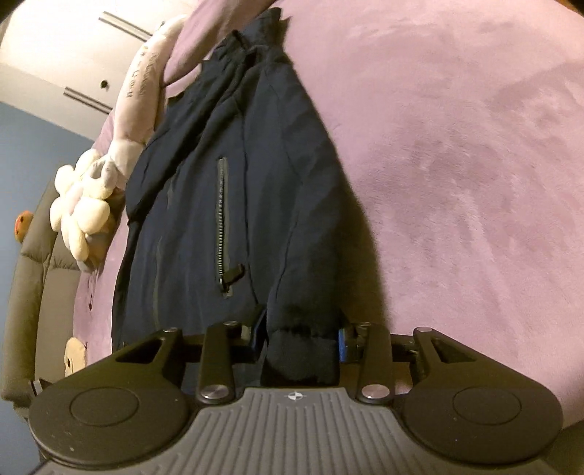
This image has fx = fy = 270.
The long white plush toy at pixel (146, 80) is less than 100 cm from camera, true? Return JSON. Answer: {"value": true}
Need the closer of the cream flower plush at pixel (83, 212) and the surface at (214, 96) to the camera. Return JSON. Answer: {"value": "surface at (214, 96)"}
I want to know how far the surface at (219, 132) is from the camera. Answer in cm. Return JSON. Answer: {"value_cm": 30.6}
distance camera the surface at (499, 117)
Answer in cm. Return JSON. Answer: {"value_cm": 10.5}
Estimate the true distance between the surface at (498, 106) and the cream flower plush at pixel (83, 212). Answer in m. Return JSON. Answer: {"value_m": 1.183}
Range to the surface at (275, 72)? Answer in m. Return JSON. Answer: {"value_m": 0.263}
